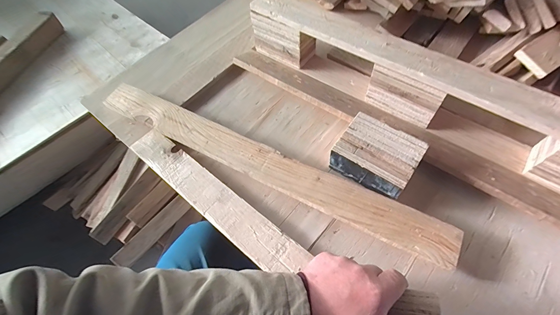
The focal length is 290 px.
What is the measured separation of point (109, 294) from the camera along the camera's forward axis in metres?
0.25

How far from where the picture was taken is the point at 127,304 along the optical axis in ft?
0.82

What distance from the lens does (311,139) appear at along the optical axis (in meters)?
0.53

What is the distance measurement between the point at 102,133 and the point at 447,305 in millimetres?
1330

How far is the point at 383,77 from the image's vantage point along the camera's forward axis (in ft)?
1.59

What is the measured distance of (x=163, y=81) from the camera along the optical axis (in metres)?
0.64

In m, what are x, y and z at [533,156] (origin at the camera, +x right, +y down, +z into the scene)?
(0.400, -0.002, 0.451)

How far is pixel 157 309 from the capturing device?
25.4 centimetres

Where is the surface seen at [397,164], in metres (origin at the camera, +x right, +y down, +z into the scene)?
(0.173, 0.010, 0.421)

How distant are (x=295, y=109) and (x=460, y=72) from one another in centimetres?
28.1

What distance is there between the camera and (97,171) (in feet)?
3.99

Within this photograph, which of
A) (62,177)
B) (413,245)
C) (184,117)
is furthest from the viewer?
(62,177)

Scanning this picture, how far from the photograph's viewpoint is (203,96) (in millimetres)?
603

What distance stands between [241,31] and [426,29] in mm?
440

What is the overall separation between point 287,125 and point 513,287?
0.41m

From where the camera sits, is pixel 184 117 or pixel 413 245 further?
pixel 184 117

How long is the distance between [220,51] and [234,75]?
0.09m

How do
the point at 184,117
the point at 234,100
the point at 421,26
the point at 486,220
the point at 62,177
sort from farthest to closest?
the point at 62,177 > the point at 421,26 > the point at 234,100 > the point at 184,117 > the point at 486,220

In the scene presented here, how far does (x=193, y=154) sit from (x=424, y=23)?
23.82 inches

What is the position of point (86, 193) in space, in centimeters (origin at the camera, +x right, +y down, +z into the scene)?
(-78.8, 14.9, 116.7)

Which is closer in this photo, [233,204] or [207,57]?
[233,204]

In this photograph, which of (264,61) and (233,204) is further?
(264,61)

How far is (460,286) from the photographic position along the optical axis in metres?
0.38
